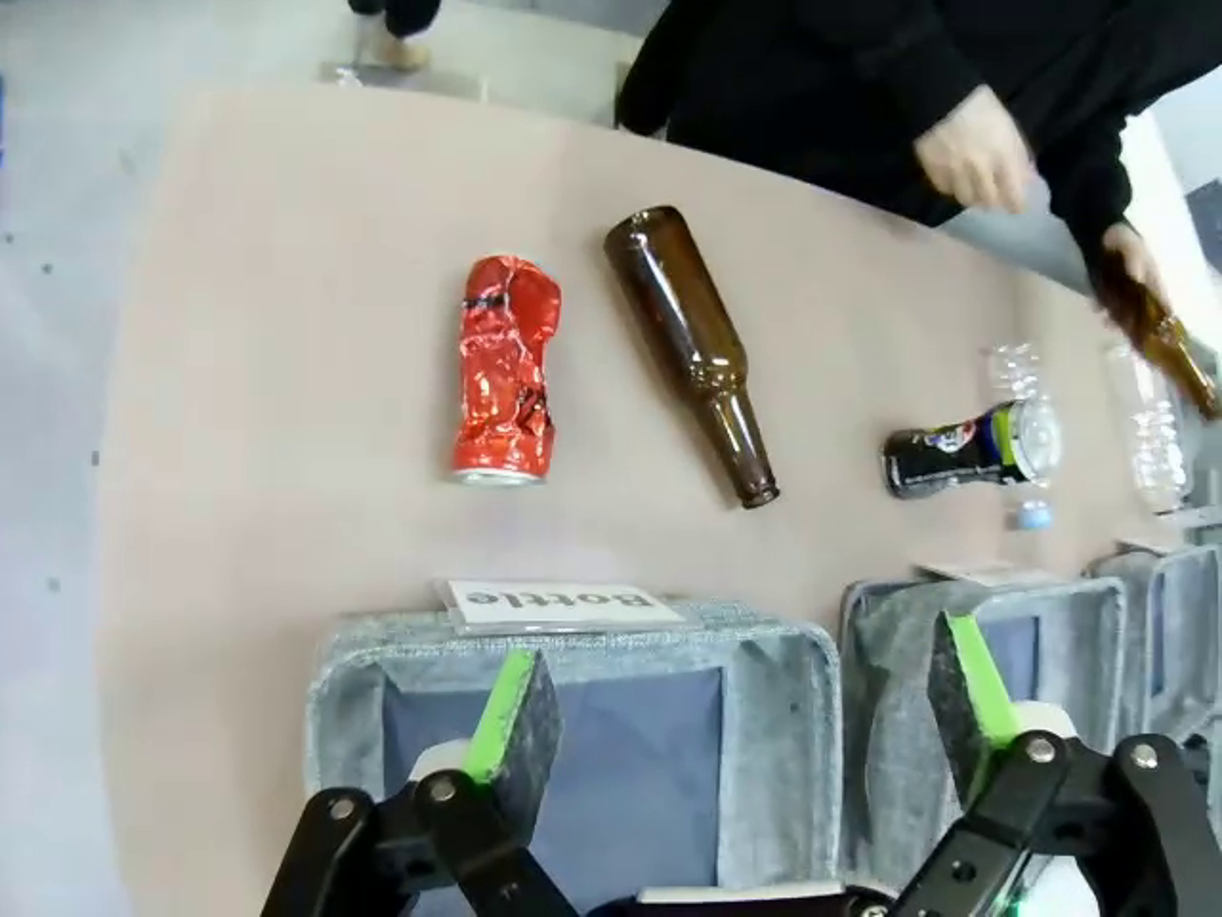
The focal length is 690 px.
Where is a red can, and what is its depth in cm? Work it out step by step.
Pixel: (510, 306)
Endpoints: (462, 368), (542, 373)
Size in the image = sqrt((542 - 462)^2 + (373 - 368)^2) = 80 px
Physical size: about 4.3 cm
Depth = focal length * physical size / size in the image = 690 * 4.3 / 80 = 37.1 cm
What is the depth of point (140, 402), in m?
0.31
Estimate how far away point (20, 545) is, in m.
0.87
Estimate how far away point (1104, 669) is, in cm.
49.6
